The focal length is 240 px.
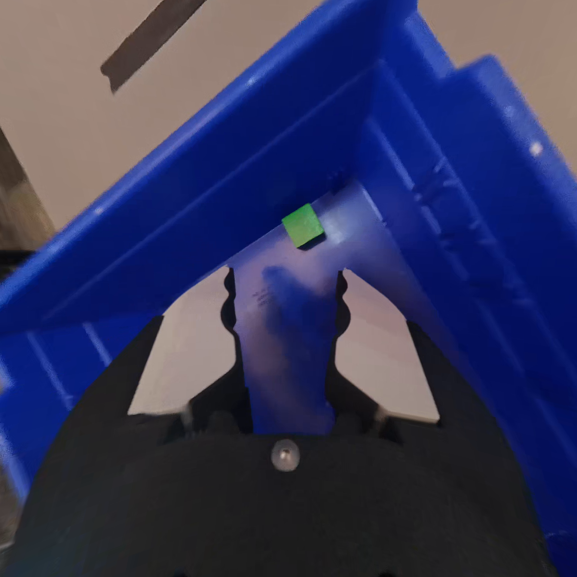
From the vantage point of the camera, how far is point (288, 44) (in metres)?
0.064

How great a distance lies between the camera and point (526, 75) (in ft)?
0.445

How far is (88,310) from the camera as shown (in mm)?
140

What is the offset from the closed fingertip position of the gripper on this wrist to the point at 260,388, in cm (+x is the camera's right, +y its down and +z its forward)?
(-2.1, 8.6, 4.1)

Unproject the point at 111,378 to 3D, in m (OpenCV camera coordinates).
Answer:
(-0.049, 0.025, 0.068)

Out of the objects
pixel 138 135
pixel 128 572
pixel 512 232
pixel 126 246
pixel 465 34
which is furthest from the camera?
pixel 138 135

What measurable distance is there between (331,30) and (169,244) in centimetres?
10.3

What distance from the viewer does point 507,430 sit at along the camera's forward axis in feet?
0.497

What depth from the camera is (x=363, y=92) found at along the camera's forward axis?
3.59 inches

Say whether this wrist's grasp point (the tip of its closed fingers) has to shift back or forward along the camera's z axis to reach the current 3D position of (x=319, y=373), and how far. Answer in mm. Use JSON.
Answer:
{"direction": "forward", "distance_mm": 31}

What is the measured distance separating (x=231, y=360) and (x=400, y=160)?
105 mm

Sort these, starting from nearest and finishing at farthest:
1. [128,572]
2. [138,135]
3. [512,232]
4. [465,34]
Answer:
[128,572], [512,232], [465,34], [138,135]

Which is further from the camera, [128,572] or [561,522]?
[561,522]

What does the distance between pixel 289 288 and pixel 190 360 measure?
107 millimetres

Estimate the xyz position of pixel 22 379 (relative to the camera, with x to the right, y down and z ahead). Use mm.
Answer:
(-126, 43, 115)

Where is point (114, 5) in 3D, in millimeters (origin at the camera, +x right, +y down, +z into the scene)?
(-132, -215, 184)

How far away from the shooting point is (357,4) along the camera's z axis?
0.200 feet

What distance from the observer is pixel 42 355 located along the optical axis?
12.5cm

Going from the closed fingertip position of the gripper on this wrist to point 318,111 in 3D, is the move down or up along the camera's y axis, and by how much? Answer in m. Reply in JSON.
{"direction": "up", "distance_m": 0.055}

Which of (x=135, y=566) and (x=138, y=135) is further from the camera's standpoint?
(x=138, y=135)

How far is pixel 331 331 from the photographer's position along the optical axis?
169 mm

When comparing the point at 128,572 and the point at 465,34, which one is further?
the point at 465,34

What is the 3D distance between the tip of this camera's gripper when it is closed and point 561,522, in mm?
228

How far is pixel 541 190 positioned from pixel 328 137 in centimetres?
7.8

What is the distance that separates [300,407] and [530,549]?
148mm

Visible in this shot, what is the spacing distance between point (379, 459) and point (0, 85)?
38.3 cm

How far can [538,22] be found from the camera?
0.132 m
